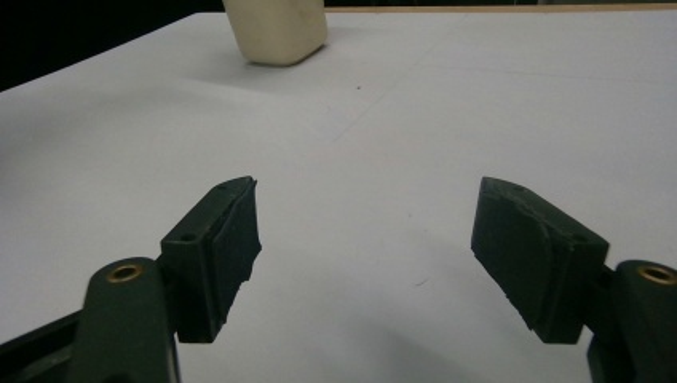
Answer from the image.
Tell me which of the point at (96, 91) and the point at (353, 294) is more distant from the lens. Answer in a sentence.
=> The point at (96, 91) is the more distant one.
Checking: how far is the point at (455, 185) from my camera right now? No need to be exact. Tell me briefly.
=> Looks like 18 cm.
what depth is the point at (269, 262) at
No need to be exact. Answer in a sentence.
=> It's roughly 17 cm from the lens.
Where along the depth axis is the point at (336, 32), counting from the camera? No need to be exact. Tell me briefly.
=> About 42 cm.
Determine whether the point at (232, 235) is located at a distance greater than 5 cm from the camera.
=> yep
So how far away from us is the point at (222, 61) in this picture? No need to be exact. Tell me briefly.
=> 41 cm.
